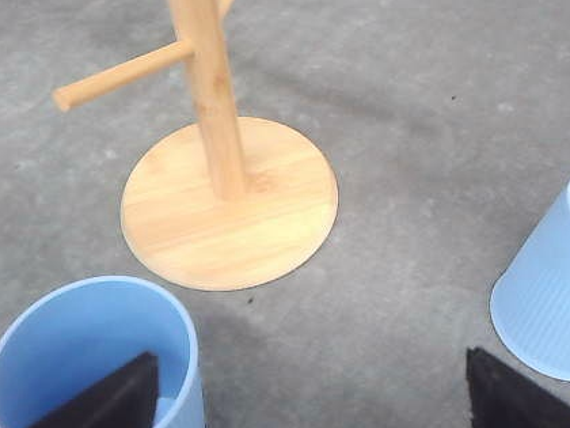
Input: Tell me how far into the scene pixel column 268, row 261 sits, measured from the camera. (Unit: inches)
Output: 15.6 inches.
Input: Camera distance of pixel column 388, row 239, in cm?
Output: 41.2 centimeters.
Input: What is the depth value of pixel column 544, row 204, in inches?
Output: 16.7 inches.
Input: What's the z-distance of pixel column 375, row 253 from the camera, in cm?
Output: 40.6 centimeters.
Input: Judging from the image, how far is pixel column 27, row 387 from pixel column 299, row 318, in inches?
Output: 6.3 inches.
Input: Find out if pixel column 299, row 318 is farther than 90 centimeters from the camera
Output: No.
